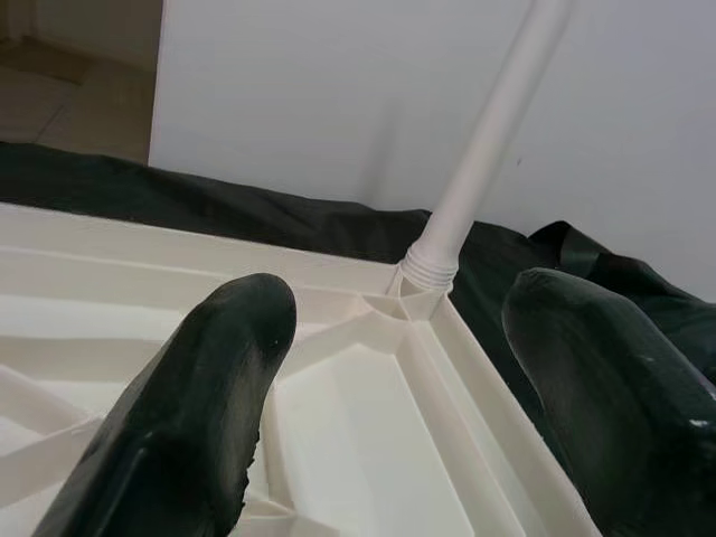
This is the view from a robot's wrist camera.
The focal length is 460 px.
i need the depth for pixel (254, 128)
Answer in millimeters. 522 mm.
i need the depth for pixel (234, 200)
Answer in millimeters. 514 mm.
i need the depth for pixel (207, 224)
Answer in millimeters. 491 mm.
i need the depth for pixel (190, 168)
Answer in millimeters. 526 mm.
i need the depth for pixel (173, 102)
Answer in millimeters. 487 mm.
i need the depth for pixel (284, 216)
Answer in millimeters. 529 mm.
